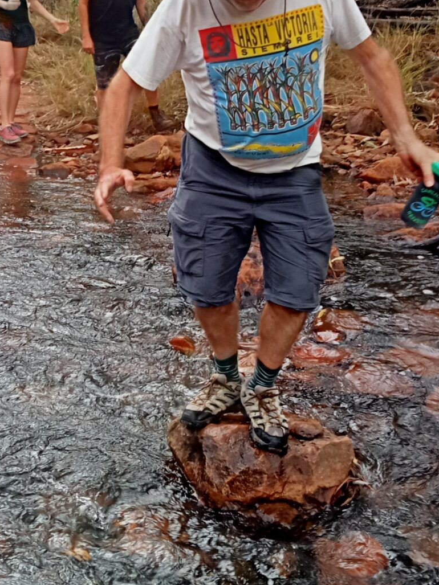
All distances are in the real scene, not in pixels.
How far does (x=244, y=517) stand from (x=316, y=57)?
157 centimetres

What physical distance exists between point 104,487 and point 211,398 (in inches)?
20.3

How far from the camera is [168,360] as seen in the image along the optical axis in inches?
182

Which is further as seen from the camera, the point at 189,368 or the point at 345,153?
the point at 345,153

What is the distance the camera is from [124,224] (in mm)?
6801

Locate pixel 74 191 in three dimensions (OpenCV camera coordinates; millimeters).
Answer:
(-1136, -793, 7615)

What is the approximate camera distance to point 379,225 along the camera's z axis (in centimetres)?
676

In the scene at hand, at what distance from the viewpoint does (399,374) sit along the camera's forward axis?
4523mm

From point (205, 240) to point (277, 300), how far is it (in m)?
0.33

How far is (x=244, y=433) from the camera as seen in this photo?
11.9 ft

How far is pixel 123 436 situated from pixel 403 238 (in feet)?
10.1

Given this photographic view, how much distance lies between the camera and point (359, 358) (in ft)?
15.4

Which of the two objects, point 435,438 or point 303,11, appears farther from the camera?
point 435,438

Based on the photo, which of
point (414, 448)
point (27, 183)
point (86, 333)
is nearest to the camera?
point (414, 448)

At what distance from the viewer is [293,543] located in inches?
132

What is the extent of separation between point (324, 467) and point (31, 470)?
1.06 meters

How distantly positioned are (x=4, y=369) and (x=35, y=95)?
7285mm

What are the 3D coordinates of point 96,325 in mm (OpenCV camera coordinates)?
(-627, 163, 5006)

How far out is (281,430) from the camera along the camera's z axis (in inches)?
141

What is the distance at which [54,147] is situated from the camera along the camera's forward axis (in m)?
9.04

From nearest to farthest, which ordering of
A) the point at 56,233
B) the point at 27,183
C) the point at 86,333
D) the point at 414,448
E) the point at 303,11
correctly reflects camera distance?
1. the point at 303,11
2. the point at 414,448
3. the point at 86,333
4. the point at 56,233
5. the point at 27,183

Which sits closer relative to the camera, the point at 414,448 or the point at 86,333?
the point at 414,448

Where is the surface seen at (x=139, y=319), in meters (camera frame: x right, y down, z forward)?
(-0.41, 0.13, 5.09)
